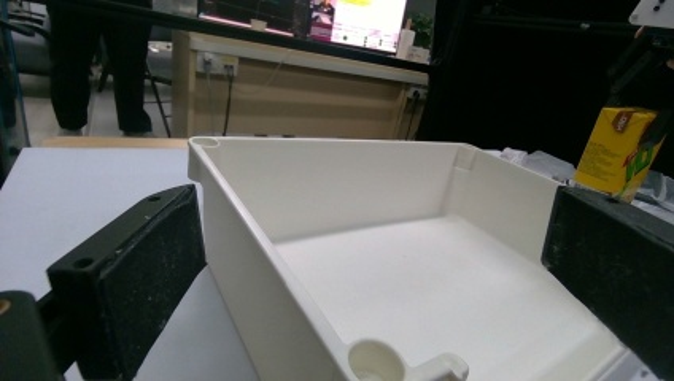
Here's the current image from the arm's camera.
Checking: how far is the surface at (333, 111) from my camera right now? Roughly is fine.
1.78 m

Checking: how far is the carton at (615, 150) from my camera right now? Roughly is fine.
0.36 m

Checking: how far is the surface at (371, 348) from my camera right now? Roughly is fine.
0.10 m

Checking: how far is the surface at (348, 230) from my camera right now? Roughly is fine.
0.31 m

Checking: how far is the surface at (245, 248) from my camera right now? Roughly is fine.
0.15 m

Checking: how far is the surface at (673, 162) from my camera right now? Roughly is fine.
0.60 m

